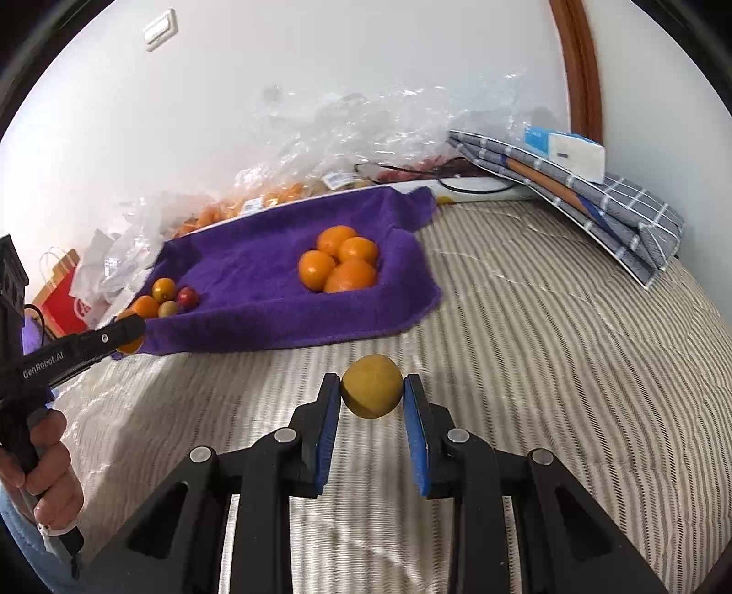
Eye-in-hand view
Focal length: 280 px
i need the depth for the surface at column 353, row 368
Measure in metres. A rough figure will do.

0.12

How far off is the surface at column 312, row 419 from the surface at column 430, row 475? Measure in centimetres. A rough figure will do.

4

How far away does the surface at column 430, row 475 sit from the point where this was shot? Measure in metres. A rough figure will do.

0.07

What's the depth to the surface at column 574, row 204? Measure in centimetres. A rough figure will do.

21

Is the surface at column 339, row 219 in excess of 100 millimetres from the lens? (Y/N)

Y

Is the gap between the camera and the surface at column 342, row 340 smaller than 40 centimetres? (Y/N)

Y

